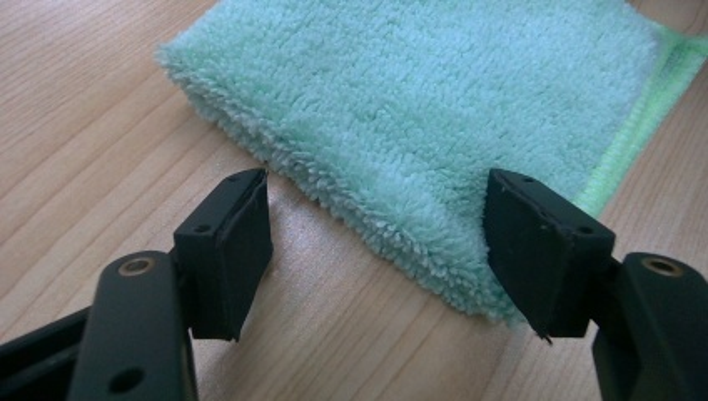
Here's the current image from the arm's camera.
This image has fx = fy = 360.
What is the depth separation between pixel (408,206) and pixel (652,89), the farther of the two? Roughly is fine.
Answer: roughly 3cm
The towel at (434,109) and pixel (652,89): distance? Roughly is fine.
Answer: roughly 8cm
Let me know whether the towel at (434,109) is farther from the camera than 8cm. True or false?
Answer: true
